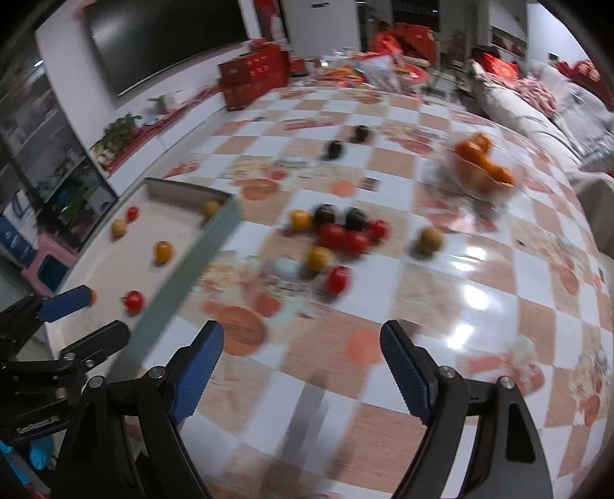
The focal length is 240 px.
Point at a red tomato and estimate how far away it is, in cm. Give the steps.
Location: (337, 279)
Edges: (331, 293), (344, 267)
Span in pixels = sqrt((344 - 331)**2 + (293 - 267)**2) = 29 px
Actual span ~ 2.4 cm
Depth = focal length * actual span / span in pixels = 240 * 2.4 / 29 = 19.9 cm
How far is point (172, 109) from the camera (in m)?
1.519
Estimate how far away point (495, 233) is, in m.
0.198
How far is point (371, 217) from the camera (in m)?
0.232
